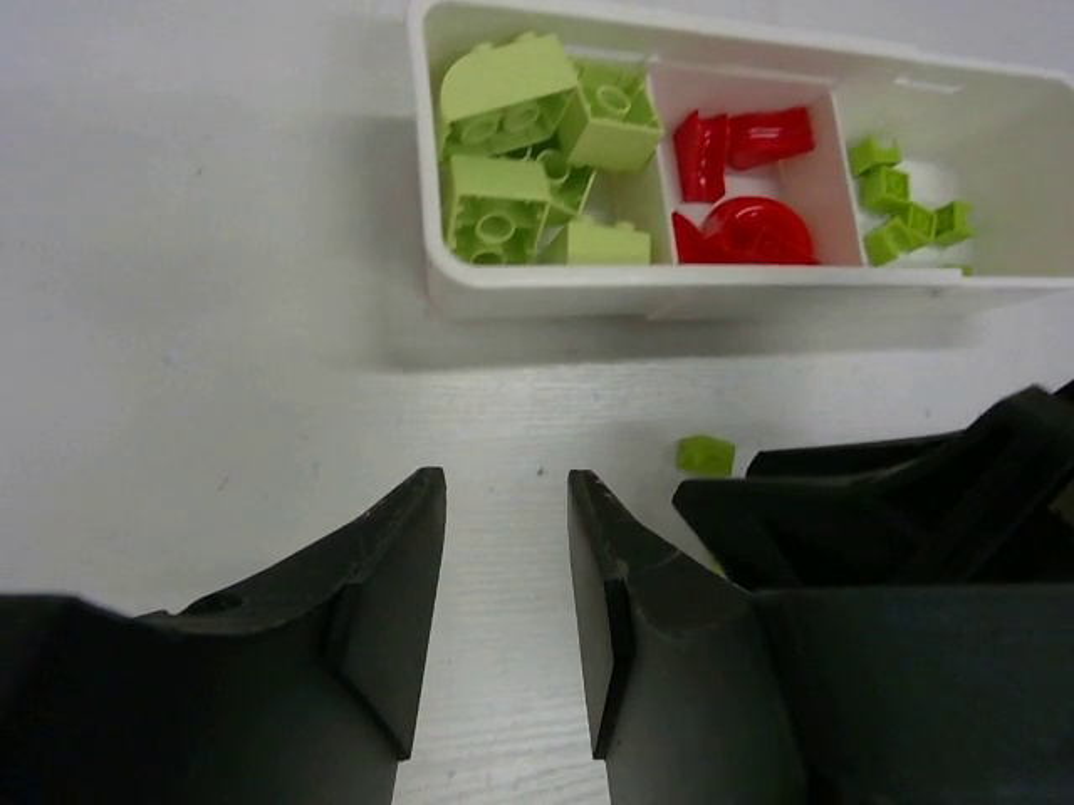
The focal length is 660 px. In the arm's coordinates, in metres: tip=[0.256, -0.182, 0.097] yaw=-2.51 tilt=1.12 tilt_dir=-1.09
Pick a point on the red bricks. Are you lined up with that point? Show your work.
Red bricks: pixel (755, 230)
Spot straight below the gripper: (449, 508)
Error right in the picture ≈ 0.117 m
Error up in the picture ≈ 0.111 m
Picture right, in the arm's axes = (cos(yaw), sin(yaw)) = (cos(-2.51), sin(-2.51)) = (-0.807, -0.590)
Picture up, in the arm's axes = (-sin(yaw), cos(yaw)) = (0.590, -0.807)
Move = error right · picture right + error up · picture up = 0.117 · (-0.807, -0.590) + 0.111 · (0.590, -0.807) = (-0.029, -0.159) m
Target = tip + move = (0.256, -0.182) + (-0.029, -0.159) = (0.227, -0.341) m
Length of the move = √((-0.029)² + (-0.159)²) = 0.162 m
Lined up (within 0.02 m)? 0.162 ≥ 0.02, so no
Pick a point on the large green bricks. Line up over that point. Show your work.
Large green bricks: pixel (522, 150)
Spot straight below the gripper: (449, 508)
Error right in the picture ≈ 0.018 m
Error up in the picture ≈ 0.128 m
Picture right, in the arm's axes = (cos(yaw), sin(yaw)) = (cos(-2.51), sin(-2.51)) = (-0.807, -0.590)
Picture up, in the arm's axes = (-sin(yaw), cos(yaw)) = (0.590, -0.807)
Move = error right · picture right + error up · picture up = 0.018 · (-0.807, -0.590) + 0.128 · (0.590, -0.807) = (0.061, -0.114) m
Target = tip + move = (0.256, -0.182) + (0.061, -0.114) = (0.317, -0.296) m
Length of the move = √(0.061² + (-0.114)²) = 0.129 m
Lined up to begin with (within 0.02 m)? 0.129 ≥ 0.02, so no
